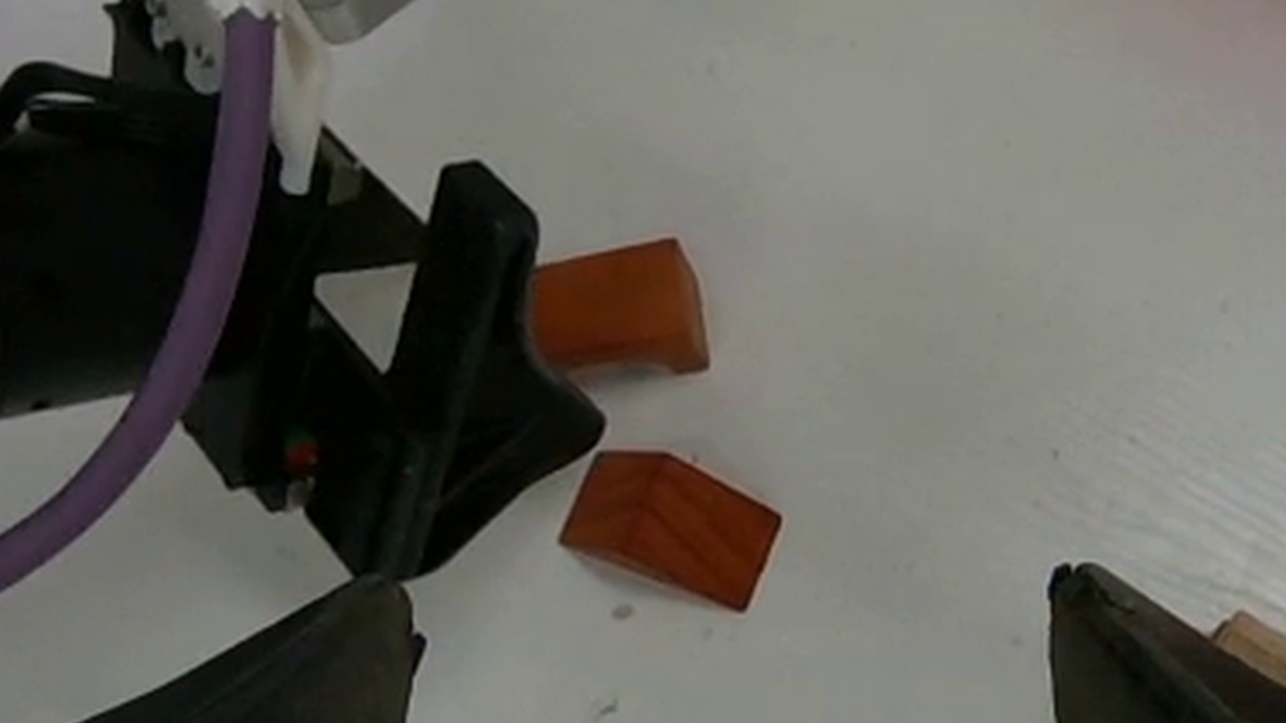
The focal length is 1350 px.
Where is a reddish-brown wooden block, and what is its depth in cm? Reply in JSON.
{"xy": [649, 513], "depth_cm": 35.2}
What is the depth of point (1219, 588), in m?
0.350
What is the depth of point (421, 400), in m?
0.275
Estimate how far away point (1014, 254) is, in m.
0.389
